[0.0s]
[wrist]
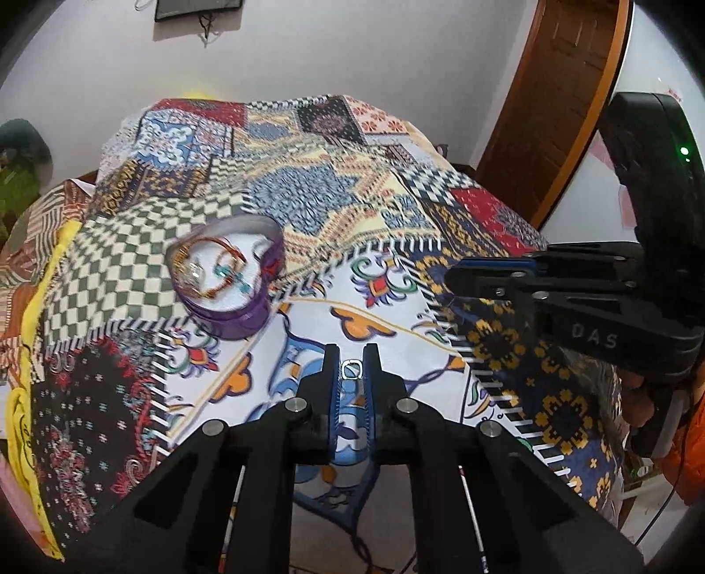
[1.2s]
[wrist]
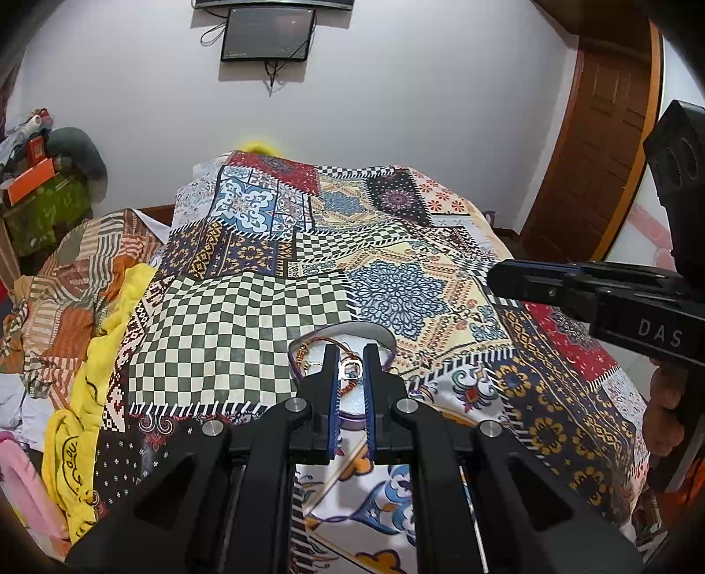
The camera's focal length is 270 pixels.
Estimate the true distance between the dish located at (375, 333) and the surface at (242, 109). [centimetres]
about 128.1cm
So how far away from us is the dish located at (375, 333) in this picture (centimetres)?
about 26.2cm
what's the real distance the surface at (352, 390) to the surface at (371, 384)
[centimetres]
about 13.9cm
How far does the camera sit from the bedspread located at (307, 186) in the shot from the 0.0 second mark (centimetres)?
about 28.4cm
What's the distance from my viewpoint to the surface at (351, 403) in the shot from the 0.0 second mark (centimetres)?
about 12.8cm
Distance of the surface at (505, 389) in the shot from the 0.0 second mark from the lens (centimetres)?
about 13.1cm
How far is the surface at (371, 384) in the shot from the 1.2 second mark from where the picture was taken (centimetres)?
about 9.1cm
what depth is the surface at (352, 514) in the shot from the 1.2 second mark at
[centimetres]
about 14.5cm
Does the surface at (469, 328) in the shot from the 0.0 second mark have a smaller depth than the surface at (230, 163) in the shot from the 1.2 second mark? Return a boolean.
true
